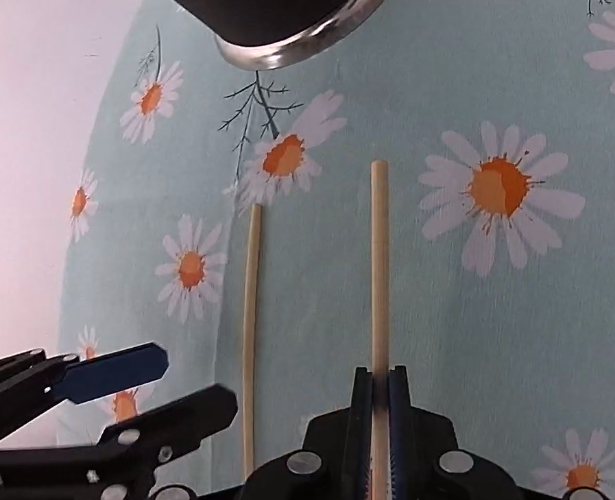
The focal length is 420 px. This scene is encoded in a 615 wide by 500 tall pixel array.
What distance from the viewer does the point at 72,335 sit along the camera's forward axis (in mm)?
276

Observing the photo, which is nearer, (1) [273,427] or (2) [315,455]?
(2) [315,455]

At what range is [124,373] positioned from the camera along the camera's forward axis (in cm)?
18.1

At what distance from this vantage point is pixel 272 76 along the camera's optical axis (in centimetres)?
21.2

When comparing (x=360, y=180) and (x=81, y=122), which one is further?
(x=81, y=122)

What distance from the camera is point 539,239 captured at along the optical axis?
0.14 meters

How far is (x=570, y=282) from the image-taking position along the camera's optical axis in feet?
0.42

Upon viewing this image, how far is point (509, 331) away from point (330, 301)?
0.239ft

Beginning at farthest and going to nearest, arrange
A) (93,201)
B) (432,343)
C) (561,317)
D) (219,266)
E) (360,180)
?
(93,201), (219,266), (360,180), (432,343), (561,317)

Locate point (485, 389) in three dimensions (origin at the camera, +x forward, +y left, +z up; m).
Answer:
(0.137, -0.063, -0.050)

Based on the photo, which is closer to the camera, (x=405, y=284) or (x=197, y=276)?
(x=405, y=284)

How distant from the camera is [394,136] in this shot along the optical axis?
6.73 inches

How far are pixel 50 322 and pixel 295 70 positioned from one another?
1419mm

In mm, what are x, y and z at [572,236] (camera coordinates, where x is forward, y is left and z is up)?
(129, -94, 6)

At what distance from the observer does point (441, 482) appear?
0.07m

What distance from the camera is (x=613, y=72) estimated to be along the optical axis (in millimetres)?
127

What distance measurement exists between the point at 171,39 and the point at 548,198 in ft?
0.89

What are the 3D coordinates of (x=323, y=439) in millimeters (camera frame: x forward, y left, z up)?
(87, -3, -42)

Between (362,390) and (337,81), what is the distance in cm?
14.4

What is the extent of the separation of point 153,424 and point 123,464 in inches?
0.78

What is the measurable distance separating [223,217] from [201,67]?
10.8 centimetres

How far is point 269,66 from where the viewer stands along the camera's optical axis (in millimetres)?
214

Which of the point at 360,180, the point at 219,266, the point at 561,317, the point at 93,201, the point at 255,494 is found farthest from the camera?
the point at 93,201
